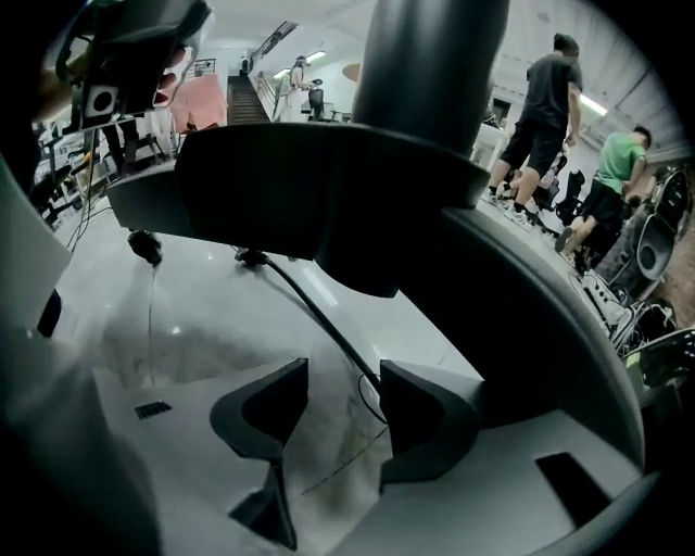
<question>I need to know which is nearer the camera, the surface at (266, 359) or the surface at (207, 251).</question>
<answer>the surface at (266, 359)</answer>
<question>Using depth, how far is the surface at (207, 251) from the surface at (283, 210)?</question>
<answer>179 mm</answer>
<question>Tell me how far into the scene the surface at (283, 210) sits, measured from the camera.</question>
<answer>91 mm</answer>
